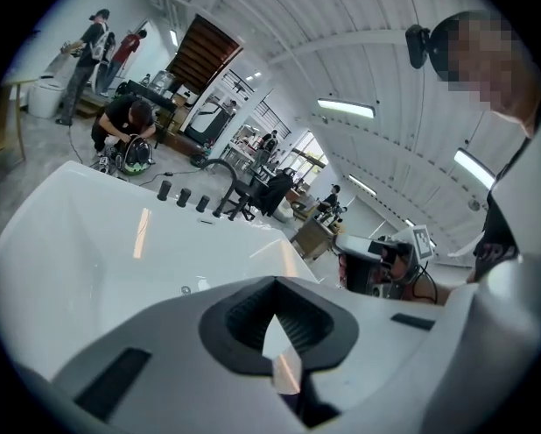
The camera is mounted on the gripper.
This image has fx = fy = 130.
closest to lens, the drain stopper at (186, 290) or the spot at pixel (370, 203): The drain stopper at (186, 290).
closest to lens, the spot at pixel (385, 268) or the spot at pixel (205, 129): The spot at pixel (385, 268).
closest to lens, the spot at pixel (206, 138) or the spot at pixel (248, 207): The spot at pixel (248, 207).
the spot at pixel (315, 182) distance to camera: 4.6m.
camera depth of the spot at pixel (315, 149): 4.2m.
d(the drain stopper at (186, 290), the spot at pixel (315, 182)): 4.8m.
Euclidean distance the spot at pixel (370, 203) to the spot at pixel (205, 129): 5.4m.
